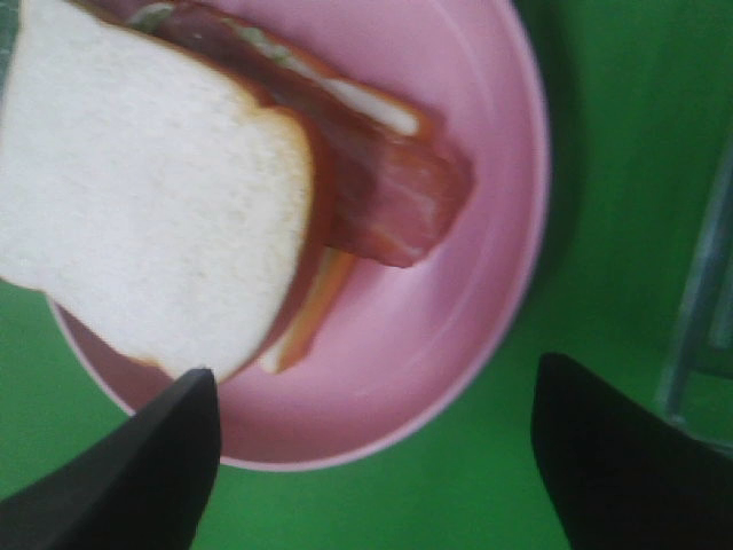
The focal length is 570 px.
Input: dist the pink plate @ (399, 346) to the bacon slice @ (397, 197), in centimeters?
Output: 5.8 cm
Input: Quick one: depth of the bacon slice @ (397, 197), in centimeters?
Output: 18.7 cm
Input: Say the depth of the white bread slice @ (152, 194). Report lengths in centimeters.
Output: 18.5 cm
